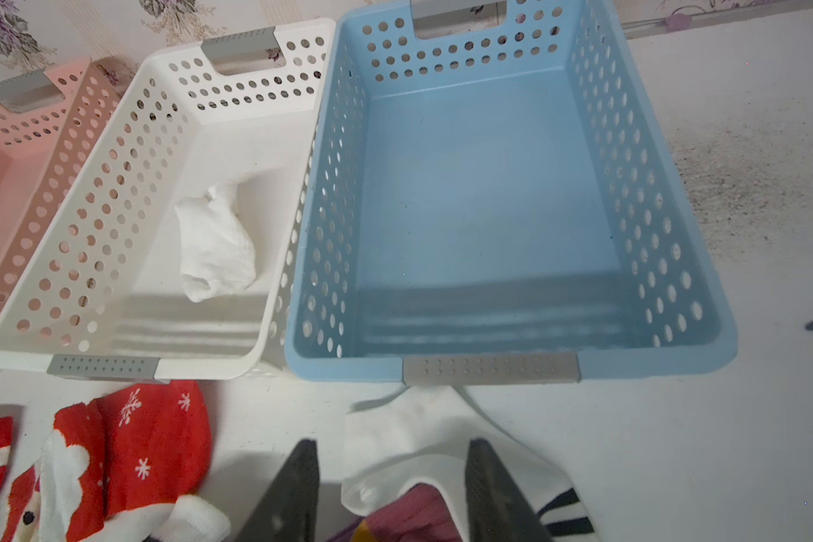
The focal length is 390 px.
Give me the fingertip distance to the blue basket at [499, 230].
9.1 inches, roughly.
side-to-side offset of the white sock at [409, 437] from fingertips
About 0.6 inches right.
How much reach is still needed along the approach axis to get level with the white sock at [409, 437]?
Approximately 4.2 inches.
